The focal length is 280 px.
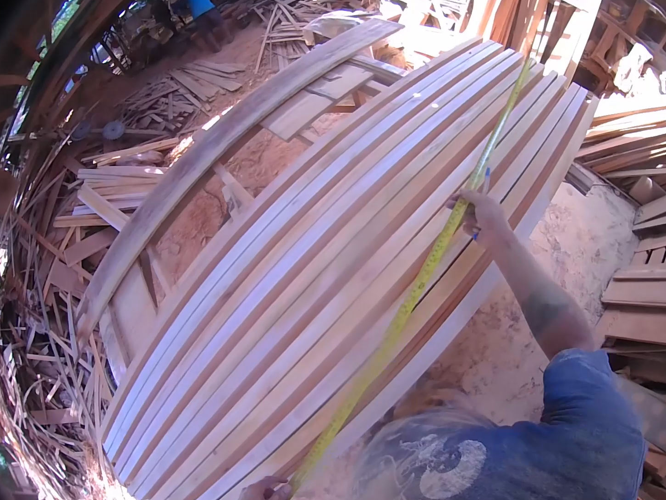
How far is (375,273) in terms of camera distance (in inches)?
21.19

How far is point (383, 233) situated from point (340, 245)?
0.298 ft

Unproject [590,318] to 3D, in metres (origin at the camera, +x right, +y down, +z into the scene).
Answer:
(1.448, 0.378, 1.064)

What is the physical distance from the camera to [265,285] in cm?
59.8

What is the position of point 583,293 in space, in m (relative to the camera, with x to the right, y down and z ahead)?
(1.409, 0.231, 1.113)

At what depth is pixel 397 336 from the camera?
47.2 centimetres

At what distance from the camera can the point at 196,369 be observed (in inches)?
22.67

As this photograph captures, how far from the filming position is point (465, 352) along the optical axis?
1.24m

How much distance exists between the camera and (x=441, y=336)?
464mm

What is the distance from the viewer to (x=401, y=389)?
45.3 centimetres

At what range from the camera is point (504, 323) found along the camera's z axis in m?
1.17

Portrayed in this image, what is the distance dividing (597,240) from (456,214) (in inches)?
62.22

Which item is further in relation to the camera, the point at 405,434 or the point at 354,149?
the point at 354,149

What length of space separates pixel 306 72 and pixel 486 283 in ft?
3.46

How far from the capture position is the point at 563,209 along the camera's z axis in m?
1.32

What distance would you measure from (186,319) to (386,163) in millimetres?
619

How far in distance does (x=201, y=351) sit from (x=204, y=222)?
155.7 centimetres

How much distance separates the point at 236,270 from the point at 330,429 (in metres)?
0.40

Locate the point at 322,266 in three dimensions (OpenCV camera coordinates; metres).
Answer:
(-0.021, 0.033, 0.579)
